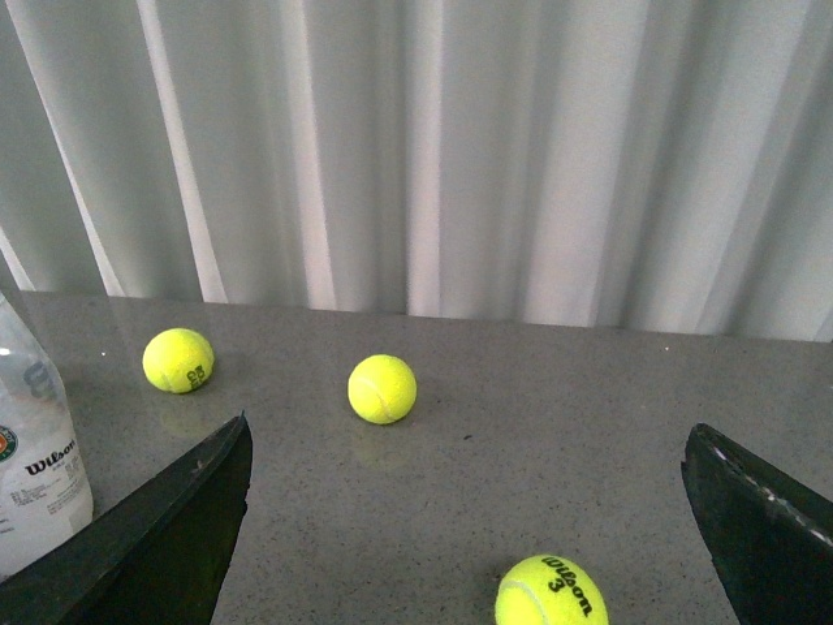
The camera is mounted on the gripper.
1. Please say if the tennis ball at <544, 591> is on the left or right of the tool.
Right.
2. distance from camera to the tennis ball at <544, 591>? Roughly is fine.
301 mm.
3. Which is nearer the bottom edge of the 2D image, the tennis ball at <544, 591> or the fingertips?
The tennis ball at <544, 591>.
